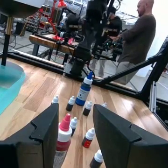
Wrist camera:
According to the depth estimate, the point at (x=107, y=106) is 61 cm from the camera.
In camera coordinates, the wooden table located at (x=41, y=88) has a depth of 55 cm.
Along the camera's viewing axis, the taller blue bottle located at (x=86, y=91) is 51 cm out.
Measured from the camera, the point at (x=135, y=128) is 7 cm away.
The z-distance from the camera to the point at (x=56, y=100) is 44 cm.
